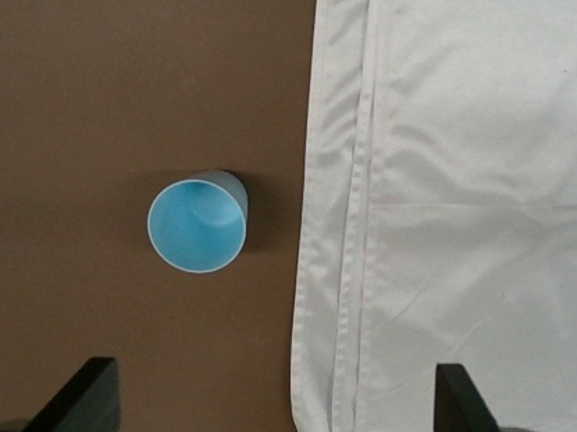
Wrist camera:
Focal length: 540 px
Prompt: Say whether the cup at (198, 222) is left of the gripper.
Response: yes

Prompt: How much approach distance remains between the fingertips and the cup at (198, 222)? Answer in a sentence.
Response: To be level with the cup at (198, 222), the gripper must still advance 33.4 centimetres.

